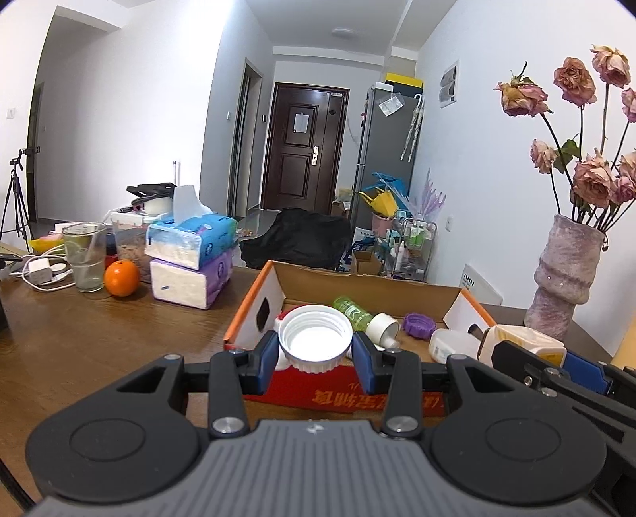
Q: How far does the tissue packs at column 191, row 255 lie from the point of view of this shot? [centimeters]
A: That's 40.0 cm.
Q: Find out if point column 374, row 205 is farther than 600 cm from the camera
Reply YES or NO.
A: NO
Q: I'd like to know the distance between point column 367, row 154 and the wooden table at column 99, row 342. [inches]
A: I get 113.9 in.
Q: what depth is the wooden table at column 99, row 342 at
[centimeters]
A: The camera is 30.3 cm from the wooden table at column 99, row 342.
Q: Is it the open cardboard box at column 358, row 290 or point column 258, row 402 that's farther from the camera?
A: The open cardboard box at column 358, row 290 is further.
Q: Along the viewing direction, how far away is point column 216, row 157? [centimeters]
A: 276.6 cm.
